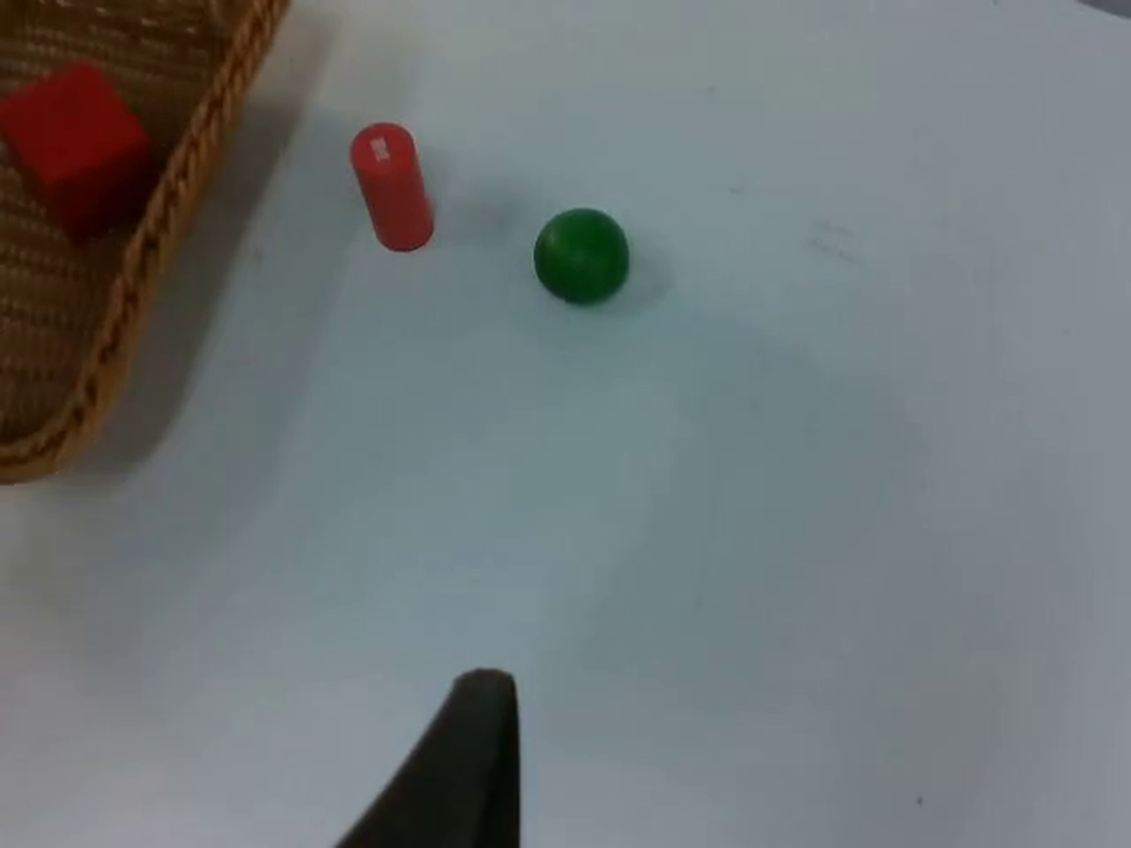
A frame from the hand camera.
* **the ball grasp width:** 4.4 cm
* **the cylinder width estimate:** 2.9 cm
* **Euclidean the ball near (584, 253)–the basket near (161, 264):** 18.4 cm
* **spatial distance the cube near (76, 143) to the cylinder near (391, 186):** 14.2 cm
